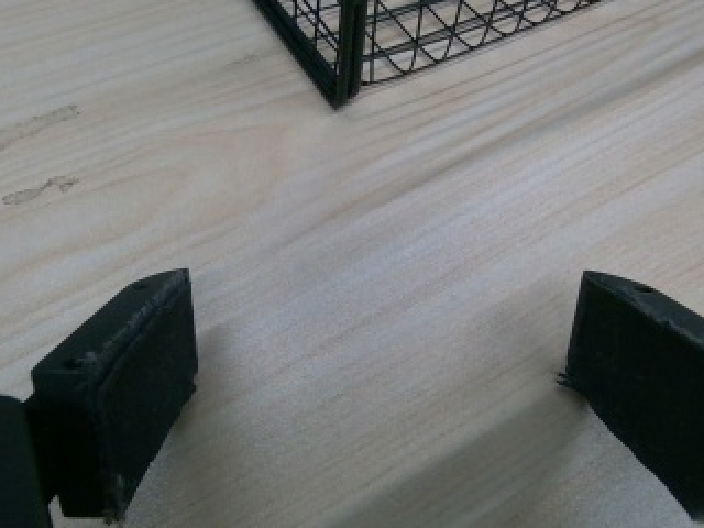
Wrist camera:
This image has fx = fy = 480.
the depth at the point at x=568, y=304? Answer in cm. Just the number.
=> 16.0
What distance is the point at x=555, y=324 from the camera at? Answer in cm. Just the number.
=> 15.6
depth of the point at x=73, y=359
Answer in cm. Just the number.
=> 6.9
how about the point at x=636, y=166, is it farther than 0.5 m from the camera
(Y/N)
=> N.
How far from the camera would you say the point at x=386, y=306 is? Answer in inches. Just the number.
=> 6.1
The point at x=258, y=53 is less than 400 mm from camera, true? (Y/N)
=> Y.
